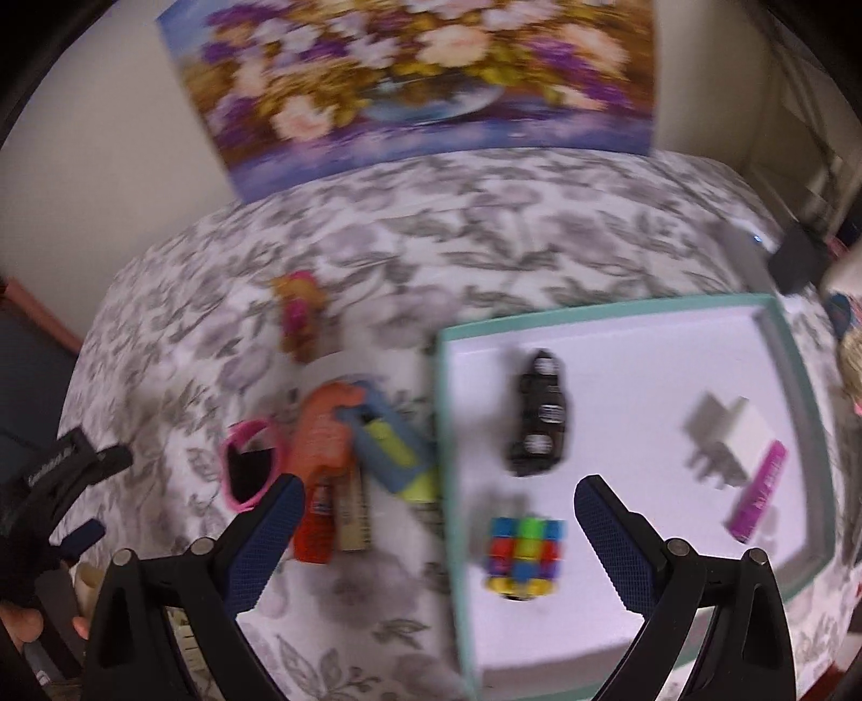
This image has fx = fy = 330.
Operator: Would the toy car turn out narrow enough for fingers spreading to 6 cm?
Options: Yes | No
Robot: Yes
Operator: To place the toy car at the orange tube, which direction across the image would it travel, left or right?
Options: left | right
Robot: left
